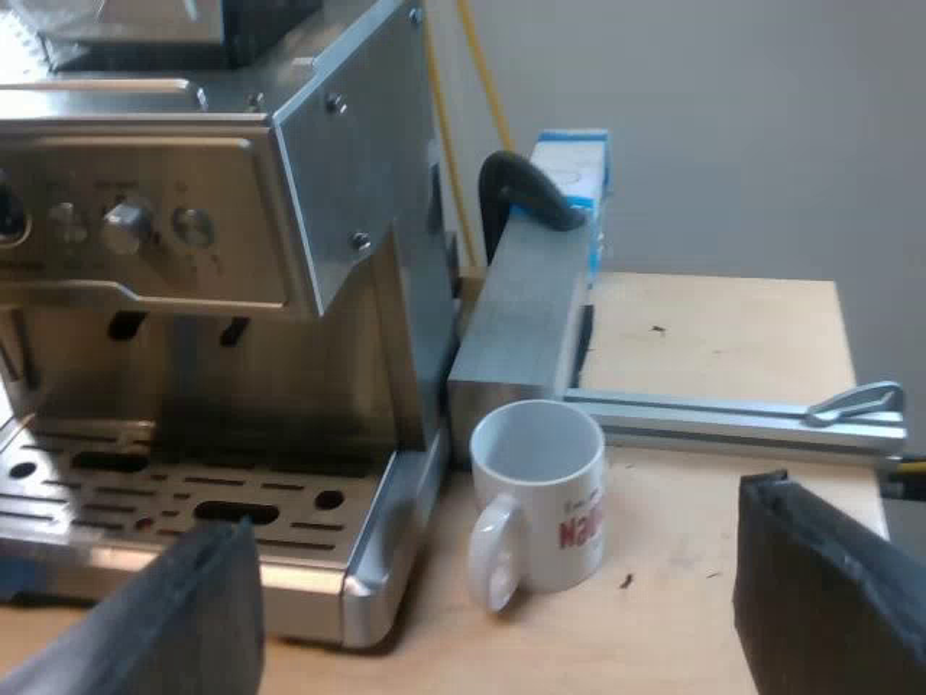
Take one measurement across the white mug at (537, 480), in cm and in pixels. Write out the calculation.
Physical size ≈ 11.8 cm
Endpoints: (536, 590), (538, 402)
Size in pixels = √((538 − 536)² + (590 − 402)²) = 188 px
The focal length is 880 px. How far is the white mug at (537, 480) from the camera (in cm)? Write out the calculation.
Distance = focal length × physical size / size in pixels = 880 × 11.8 / 188 = 55.2 cm
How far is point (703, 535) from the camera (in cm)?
59.0
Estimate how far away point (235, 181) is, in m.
0.37
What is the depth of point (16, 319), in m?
0.61
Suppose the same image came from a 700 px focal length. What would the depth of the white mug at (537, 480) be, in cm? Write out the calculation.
Distance = focal length × physical size / size in pixels = 700 × 11.8 / 188 = 43.9 cm
